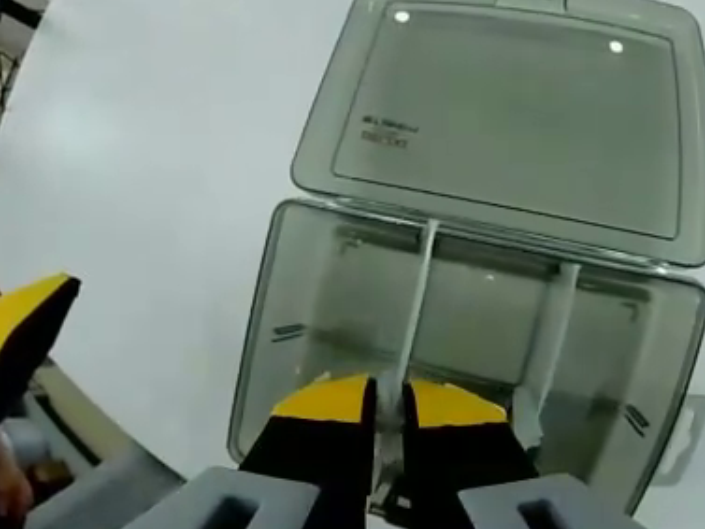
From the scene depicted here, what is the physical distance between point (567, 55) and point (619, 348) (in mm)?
127

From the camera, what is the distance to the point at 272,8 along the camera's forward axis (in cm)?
21.4

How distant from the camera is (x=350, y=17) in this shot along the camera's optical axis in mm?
157

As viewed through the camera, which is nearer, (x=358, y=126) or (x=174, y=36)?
(x=358, y=126)

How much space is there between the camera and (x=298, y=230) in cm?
15.8

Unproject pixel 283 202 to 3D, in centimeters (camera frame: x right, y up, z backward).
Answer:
(-2.7, 2.3, -15.0)

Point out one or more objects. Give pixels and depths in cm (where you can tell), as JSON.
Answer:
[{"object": "flat-open hinged lid", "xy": [539, 118], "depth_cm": 13.1}, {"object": "long clear plastic divider", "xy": [414, 290]}, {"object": "open smoky-clear plastic box", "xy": [283, 305]}]

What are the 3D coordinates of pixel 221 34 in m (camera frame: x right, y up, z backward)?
(-0.095, 0.153, -0.228)

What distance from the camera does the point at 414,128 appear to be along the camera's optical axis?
0.15 metres

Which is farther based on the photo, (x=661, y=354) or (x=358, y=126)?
(x=358, y=126)

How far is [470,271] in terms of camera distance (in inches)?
6.48

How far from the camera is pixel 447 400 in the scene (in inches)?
3.86

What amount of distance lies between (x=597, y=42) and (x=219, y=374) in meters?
0.25

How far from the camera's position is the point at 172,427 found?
0.756 ft

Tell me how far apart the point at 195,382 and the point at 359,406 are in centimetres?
16.3

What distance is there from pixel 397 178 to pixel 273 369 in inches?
3.85

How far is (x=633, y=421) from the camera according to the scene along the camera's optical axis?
12.3cm

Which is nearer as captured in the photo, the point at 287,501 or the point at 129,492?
the point at 287,501
